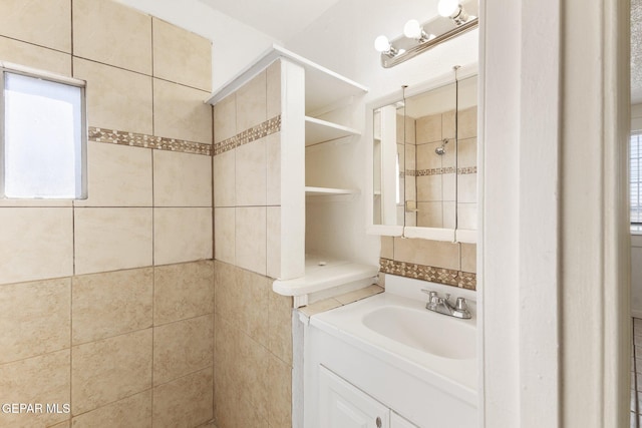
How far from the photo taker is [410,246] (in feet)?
4.09

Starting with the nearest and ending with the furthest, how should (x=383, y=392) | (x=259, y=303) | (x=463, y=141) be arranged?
1. (x=383, y=392)
2. (x=463, y=141)
3. (x=259, y=303)

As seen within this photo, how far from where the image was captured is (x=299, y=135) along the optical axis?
3.86ft

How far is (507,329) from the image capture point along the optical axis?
347mm

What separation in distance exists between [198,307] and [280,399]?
2.48 feet

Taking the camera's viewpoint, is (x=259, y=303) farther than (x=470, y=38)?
Yes

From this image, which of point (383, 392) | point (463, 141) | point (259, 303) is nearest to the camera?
point (383, 392)

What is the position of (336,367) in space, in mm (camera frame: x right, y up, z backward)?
(54, -536, -963)

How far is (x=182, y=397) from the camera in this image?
5.05 feet

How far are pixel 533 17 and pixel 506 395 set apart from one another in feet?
1.51

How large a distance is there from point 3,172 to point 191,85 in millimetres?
924

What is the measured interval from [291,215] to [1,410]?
4.62ft

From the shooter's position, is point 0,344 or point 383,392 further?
point 0,344

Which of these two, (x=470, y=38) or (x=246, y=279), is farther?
(x=246, y=279)

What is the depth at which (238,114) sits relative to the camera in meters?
1.42

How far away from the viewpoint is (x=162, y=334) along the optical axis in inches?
58.4

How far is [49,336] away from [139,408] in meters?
0.57

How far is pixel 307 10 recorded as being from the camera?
166 centimetres

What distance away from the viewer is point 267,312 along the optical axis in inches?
47.8

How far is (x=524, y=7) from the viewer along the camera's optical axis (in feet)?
1.09

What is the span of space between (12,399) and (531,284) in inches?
72.8

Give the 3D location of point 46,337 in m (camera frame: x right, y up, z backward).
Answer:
(-1.19, -0.53, -1.19)

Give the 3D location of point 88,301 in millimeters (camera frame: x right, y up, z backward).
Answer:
(-1082, -407, -1285)
